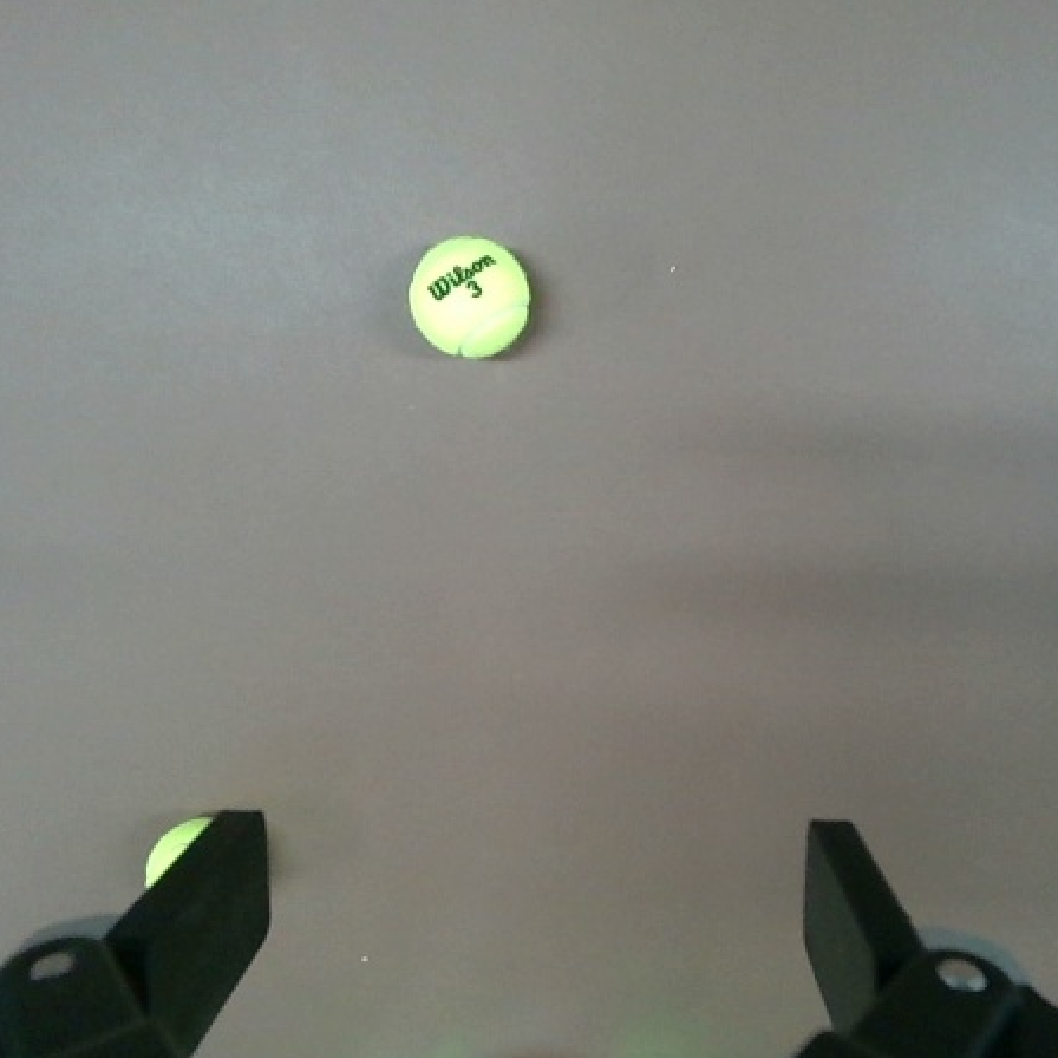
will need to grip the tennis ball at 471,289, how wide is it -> My estimate is 2.6 inches.
